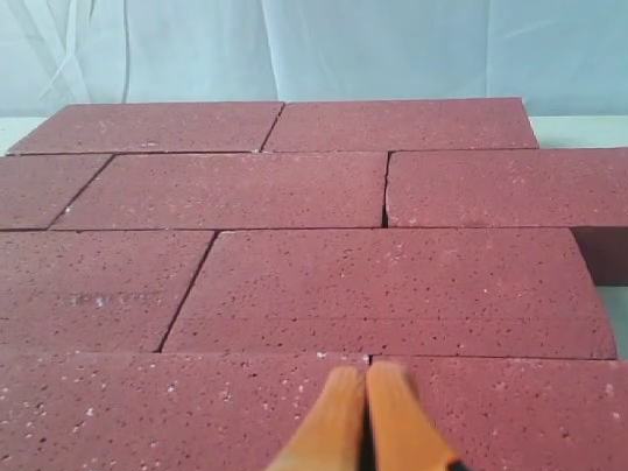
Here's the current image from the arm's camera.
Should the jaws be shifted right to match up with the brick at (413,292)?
yes
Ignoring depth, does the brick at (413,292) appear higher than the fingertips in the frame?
yes
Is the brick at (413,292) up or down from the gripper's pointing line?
down
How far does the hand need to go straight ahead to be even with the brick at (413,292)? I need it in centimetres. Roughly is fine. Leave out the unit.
20
